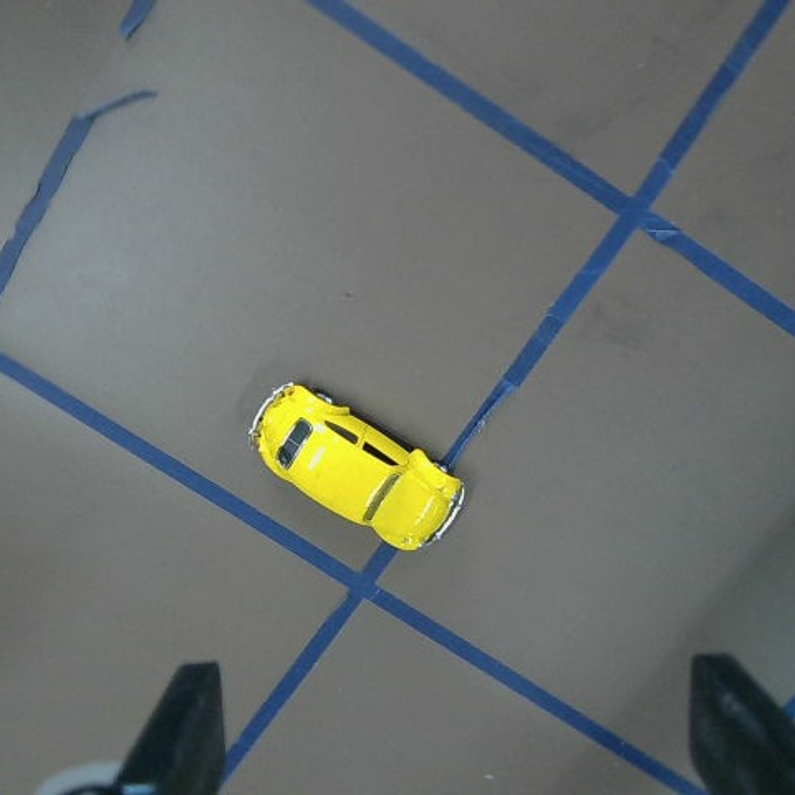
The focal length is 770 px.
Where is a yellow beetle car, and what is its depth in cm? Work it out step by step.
Position in the image: (385, 487)
Endpoints: (259, 412), (450, 522)
Apparent span = √((450 - 259)² + (522 - 412)²) = 220 px
Real span ≈ 11.2 cm
Distance = focal length · real span / apparent span = 770 · 11.2 / 220 = 39.2 cm
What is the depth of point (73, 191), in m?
0.378
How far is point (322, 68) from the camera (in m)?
0.360
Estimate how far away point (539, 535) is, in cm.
41.1
